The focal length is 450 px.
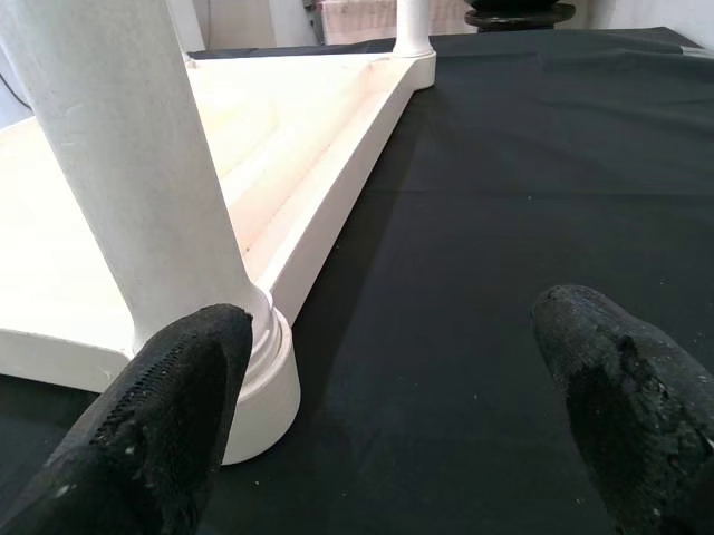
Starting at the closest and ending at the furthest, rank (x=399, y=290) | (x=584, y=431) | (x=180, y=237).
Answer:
(x=584, y=431) → (x=180, y=237) → (x=399, y=290)

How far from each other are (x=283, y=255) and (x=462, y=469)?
113 millimetres

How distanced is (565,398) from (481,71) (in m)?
0.53

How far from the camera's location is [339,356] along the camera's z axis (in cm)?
20.1

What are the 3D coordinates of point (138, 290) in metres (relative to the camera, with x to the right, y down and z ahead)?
(-0.059, 0.007, 0.122)

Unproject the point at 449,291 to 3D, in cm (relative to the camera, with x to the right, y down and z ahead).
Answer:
(4.6, 1.4, 22.8)

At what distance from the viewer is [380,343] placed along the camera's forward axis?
0.20m

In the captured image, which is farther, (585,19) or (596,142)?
(585,19)

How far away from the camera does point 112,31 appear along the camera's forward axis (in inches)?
3.81

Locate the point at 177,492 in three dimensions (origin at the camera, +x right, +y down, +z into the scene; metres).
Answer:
(-0.027, 0.034, 0.067)

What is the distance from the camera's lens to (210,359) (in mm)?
79

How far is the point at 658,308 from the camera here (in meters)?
0.21

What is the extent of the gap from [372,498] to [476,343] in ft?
0.27

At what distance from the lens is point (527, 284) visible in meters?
0.23

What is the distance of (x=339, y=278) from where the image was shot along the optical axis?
0.25 metres

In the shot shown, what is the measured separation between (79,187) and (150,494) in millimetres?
79

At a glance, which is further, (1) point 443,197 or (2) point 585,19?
(2) point 585,19

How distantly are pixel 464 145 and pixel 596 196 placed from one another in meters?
0.12

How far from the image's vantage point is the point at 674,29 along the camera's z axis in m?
0.62

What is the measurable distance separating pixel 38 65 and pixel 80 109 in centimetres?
1.1

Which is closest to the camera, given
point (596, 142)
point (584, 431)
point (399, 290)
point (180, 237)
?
point (584, 431)

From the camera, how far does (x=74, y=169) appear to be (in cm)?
10.7

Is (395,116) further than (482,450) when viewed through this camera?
Yes
